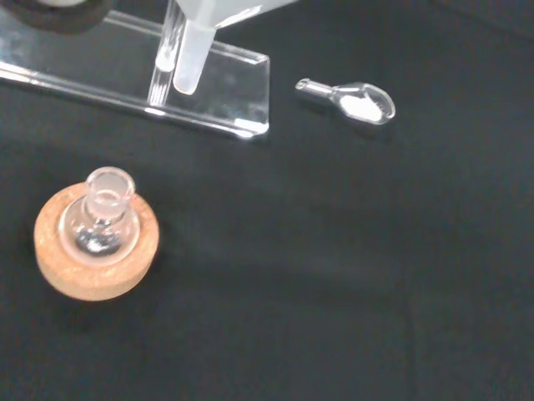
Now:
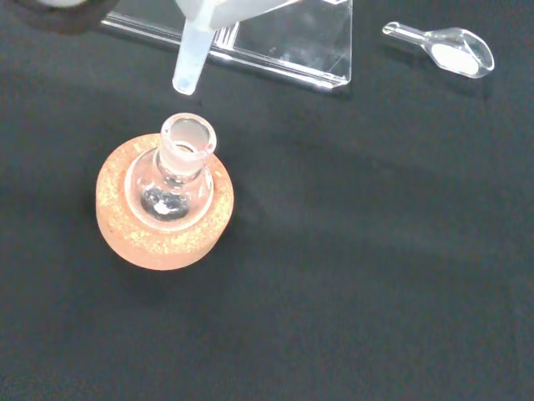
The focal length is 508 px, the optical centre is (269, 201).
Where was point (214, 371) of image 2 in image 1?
[141, 387]
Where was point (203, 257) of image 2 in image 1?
[133, 288]
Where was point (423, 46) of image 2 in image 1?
[332, 98]
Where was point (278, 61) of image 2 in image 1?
[203, 115]
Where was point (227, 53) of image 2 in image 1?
[159, 109]
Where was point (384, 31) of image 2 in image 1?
[297, 86]
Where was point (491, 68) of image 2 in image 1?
[392, 115]
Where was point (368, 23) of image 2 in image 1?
[284, 80]
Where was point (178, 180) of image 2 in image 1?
[106, 222]
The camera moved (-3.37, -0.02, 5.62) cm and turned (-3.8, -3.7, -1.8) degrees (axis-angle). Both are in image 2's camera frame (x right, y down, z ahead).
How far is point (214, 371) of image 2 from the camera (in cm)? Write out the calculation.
In image 1: (141, 387)
Lens distortion: small
With the camera's turn undone = (141, 387) rotated by (3.8, 3.7, 1.8) degrees = (173, 344)
Parallax in x = 173 − 214 = -41 px
Pixels from centre = 173 − 269 = -96 px
Depth = (focal length × move right − pixels from centre × move ahead) / parallax = (508 × (-3.37) − (-96) × 5.62) / (-41) = (-1711.96 − (-539.52)) / (-41) = -1172.44 / (-41) = 28.6 cm
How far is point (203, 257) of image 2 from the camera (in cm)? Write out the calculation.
In image 1: (133, 288)
Lens distortion: small
With the camera's turn undone = (133, 288) rotated by (3.8, 3.7, 1.8) degrees = (167, 249)
Parallax in x = 167 − 203 = -36 px
Pixels from centre = 167 − 269 = -102 px
Depth = (focal length × move right − pixels from centre × move ahead) / parallax = (508 × (-3.37) − (-102) × 5.62) / (-36) = (-1711.96 − (-573.24)) / (-36) = -1138.72 / (-36) = 31.6 cm
